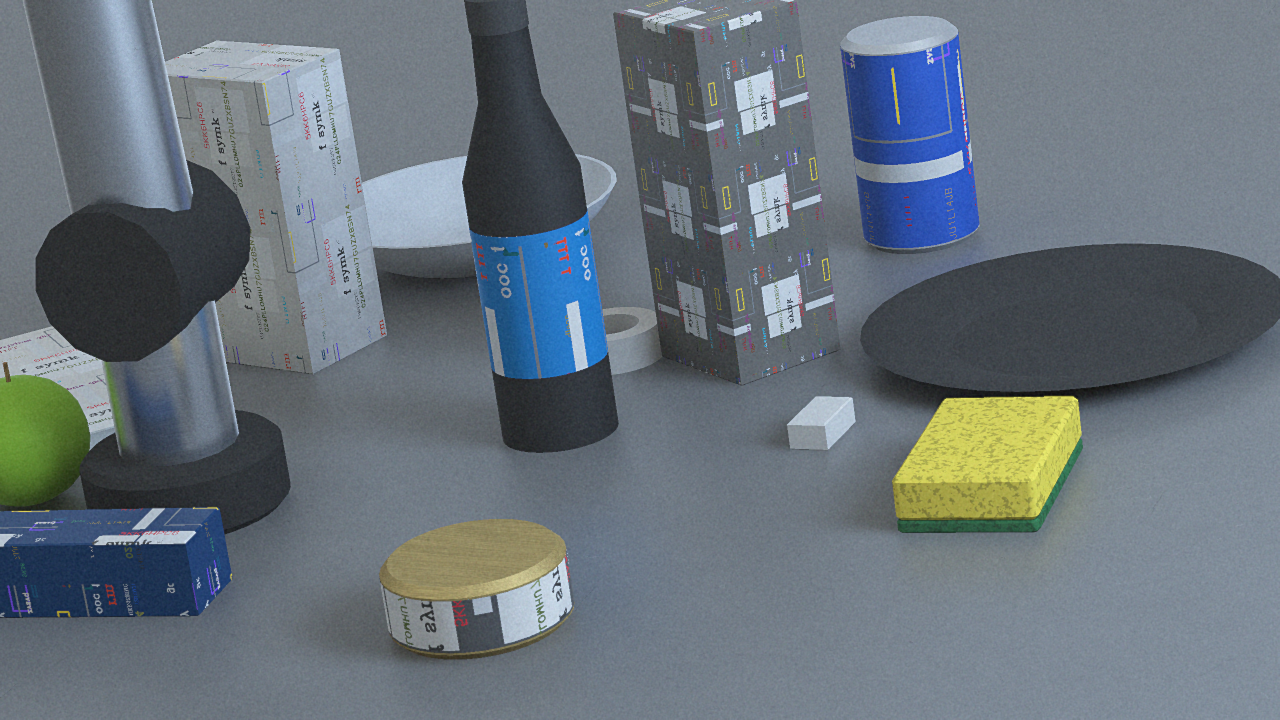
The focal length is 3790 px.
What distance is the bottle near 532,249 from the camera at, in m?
1.87 metres
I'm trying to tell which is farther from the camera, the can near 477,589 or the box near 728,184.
the box
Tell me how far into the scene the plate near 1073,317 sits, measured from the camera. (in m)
1.98 metres
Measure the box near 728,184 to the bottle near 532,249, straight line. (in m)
0.12 metres
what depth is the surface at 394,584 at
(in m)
1.68 metres
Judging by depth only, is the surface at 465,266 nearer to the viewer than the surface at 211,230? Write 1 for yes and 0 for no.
0
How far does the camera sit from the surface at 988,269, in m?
2.04 metres
